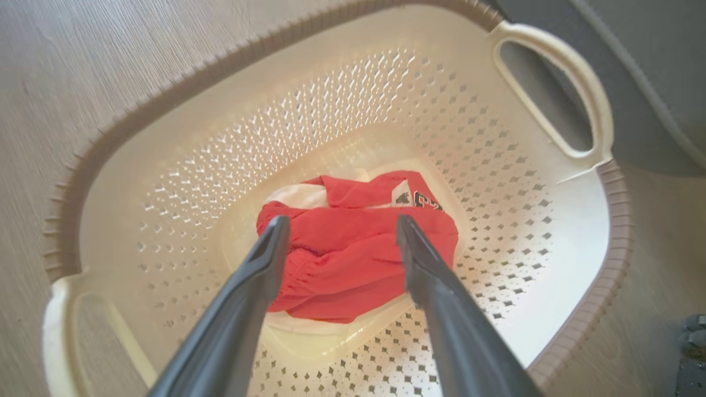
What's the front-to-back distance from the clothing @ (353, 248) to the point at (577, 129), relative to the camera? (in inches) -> ~5.2 inches
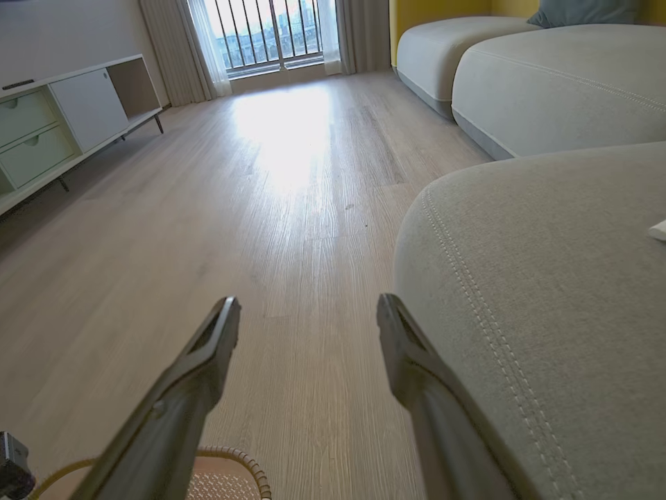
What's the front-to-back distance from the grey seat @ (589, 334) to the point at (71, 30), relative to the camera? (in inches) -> ~68.3 inches
